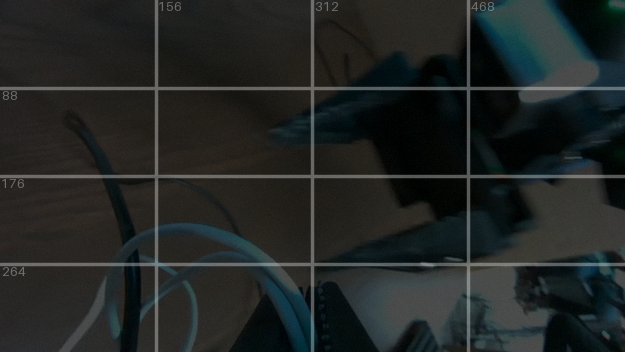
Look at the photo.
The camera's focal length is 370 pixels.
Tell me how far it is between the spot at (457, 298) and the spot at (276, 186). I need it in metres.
approx. 0.545 m
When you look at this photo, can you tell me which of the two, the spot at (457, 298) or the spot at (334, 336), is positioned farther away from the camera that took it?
the spot at (457, 298)
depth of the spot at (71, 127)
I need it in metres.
approx. 0.383 m
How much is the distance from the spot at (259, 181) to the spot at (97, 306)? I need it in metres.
approx. 0.262 m
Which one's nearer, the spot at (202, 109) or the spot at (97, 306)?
the spot at (97, 306)
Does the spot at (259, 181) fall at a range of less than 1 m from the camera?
yep
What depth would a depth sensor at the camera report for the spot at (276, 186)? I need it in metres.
approx. 0.563 m
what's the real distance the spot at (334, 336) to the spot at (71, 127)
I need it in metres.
approx. 0.419 m
